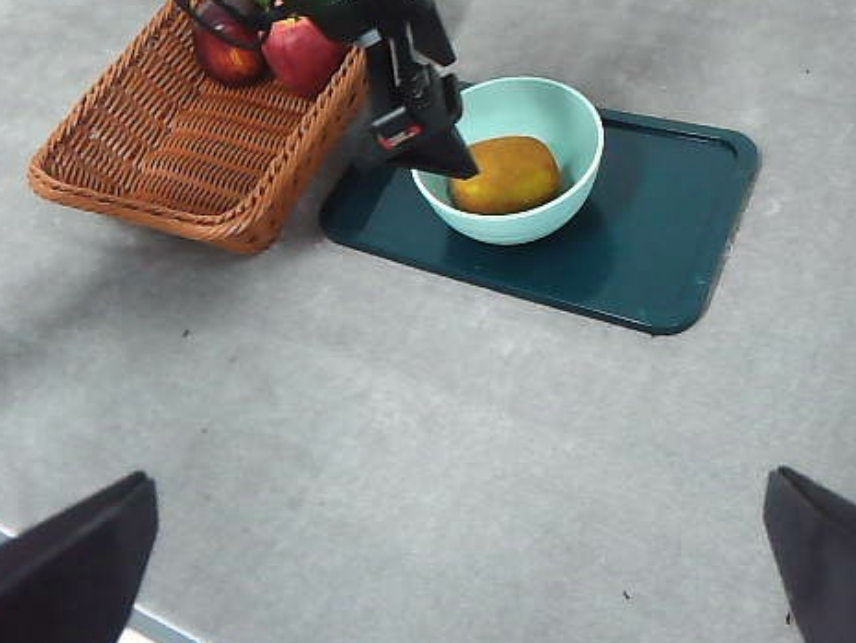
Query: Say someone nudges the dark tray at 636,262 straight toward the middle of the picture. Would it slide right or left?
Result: left
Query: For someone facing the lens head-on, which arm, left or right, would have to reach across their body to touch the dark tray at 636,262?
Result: right
